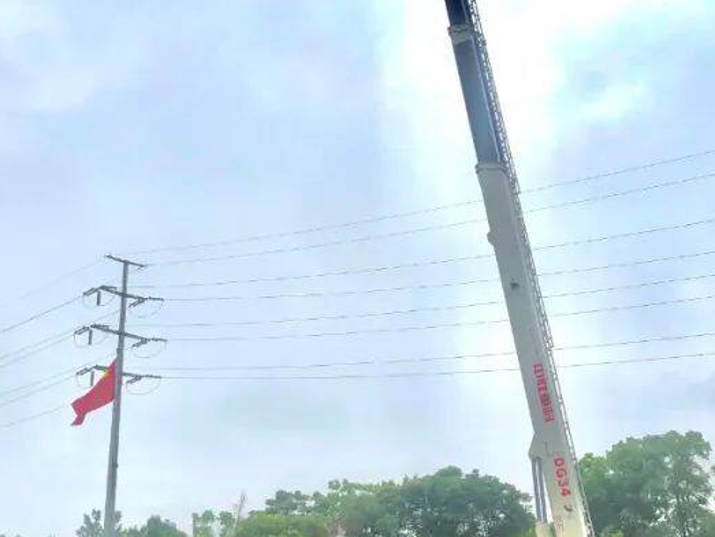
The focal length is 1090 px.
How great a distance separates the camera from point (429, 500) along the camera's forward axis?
72.9m

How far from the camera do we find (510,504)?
73282mm

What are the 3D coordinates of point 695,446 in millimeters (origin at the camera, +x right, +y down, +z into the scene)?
(20059, 10551, 65399)

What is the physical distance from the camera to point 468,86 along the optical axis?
72.4 feet

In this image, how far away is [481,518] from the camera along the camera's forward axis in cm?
7269

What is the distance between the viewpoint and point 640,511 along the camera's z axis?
65061mm

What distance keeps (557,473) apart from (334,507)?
5778 cm

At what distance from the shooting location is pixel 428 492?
73002 mm

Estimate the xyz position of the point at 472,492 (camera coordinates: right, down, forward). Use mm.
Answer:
(7564, 14773, 72358)

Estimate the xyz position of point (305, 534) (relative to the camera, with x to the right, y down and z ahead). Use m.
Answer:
(-3.19, 16.32, 67.07)

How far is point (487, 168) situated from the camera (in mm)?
21639

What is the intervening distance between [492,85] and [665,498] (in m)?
48.1

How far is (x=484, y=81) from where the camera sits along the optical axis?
71.8 feet

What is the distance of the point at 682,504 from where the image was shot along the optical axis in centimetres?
6459
